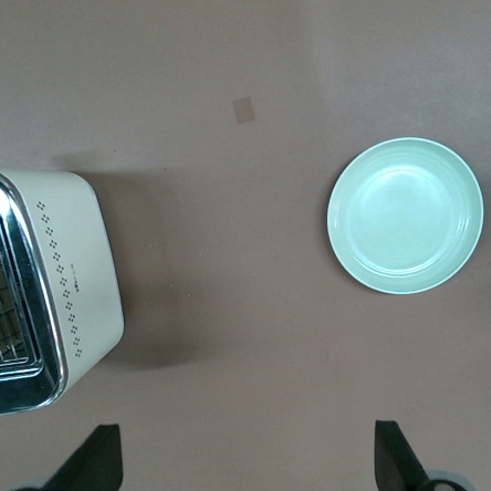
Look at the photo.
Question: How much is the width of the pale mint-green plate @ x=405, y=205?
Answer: 20.0 centimeters.

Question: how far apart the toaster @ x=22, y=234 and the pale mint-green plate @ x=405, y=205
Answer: 44.3 centimeters.

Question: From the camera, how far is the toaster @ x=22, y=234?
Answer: 40.1 centimeters.

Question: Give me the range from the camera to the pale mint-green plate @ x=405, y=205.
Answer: 56.4 centimeters.

